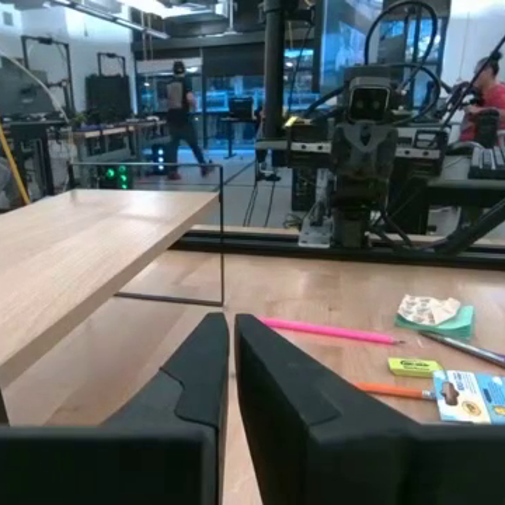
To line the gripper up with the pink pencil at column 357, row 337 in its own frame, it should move 17 centimeters right and 19 centimeters down.
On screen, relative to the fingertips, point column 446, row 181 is higher.
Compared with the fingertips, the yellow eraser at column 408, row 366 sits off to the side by 20 centimeters right.
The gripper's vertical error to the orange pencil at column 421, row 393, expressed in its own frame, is 19 centimeters down.
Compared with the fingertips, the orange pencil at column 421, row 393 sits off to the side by 19 centimeters right.
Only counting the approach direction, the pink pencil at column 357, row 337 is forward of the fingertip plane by 33 centimeters.
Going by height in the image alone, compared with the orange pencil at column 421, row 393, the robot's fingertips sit higher.
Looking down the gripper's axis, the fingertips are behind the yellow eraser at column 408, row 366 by 27 centimeters.
